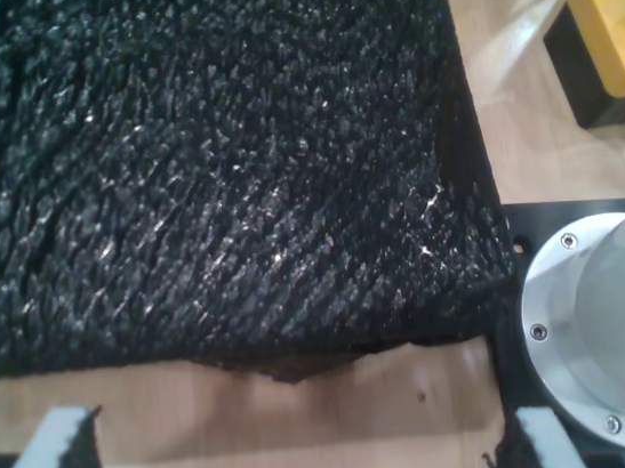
### What's the z-distance of the spot at column 227, row 382 from the camera? A rough figure will do.
13 inches

### please estimate depth for the spot at column 125, row 114
A rough figure will do.
11 inches

### From where this photo was taken, how far away is the spot at column 419, row 313? A rough figure will do.
10 inches

### So how far away from us is the spot at column 257, row 398 in this picture? A rough figure will do.
13 inches

